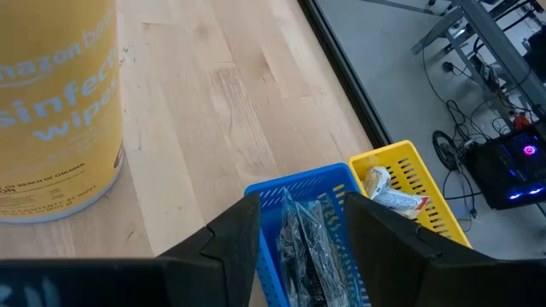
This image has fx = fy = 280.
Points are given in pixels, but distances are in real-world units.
Prompt: Straight-line distance, the spot at column 429, row 220 to the spot at column 515, row 204? Reply in plain English.
Response: Close to 211.6cm.

Prompt: Please tell me the depth of the spot at column 429, row 220 as seen from the camera. Reply in plain English.
Response: That's 31.9cm.

Prompt: Distance from the spot at column 332, row 179 to the spot at column 142, row 144? Reply in plain English.
Response: I'd say 17.9cm.

Prompt: Under 20cm from the camera, the spot at column 402, row 171? Return a boolean.
Response: false

Prompt: Looking at this photo, what's the depth of the spot at column 520, row 92? Reply in plain English.
Response: 190.0cm, roughly.

